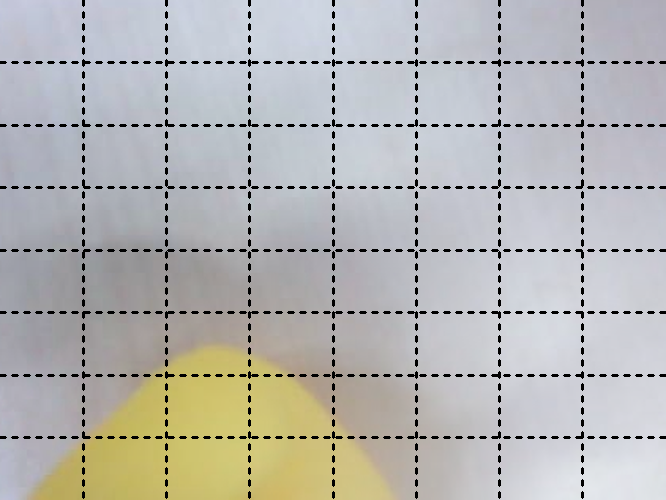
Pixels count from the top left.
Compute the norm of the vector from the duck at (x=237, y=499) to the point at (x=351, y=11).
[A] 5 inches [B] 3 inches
[B]
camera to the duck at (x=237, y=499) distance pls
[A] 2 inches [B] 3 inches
[B]
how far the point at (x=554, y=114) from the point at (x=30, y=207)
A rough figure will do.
3 inches
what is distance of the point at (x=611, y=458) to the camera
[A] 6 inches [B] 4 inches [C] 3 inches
[B]
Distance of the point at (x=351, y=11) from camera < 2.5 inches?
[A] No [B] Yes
[A]
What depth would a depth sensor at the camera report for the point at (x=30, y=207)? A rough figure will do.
4 inches
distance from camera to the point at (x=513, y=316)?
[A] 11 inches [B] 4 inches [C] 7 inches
[B]
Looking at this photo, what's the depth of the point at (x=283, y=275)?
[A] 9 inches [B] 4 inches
[B]
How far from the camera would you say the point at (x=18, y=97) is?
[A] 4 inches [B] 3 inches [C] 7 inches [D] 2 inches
[A]
